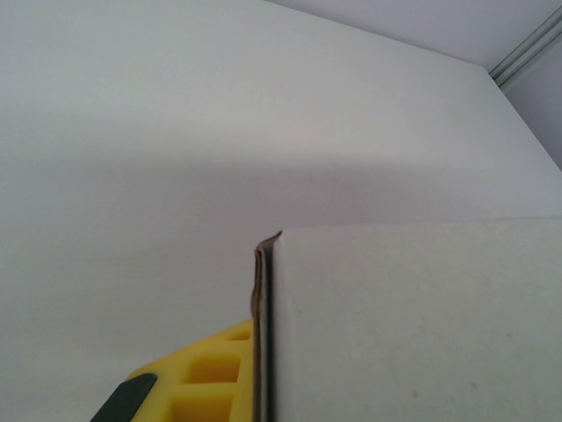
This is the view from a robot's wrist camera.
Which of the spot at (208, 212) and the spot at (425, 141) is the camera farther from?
The spot at (425, 141)
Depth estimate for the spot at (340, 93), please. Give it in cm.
About 41.9cm
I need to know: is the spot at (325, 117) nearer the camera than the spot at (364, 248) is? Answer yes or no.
No
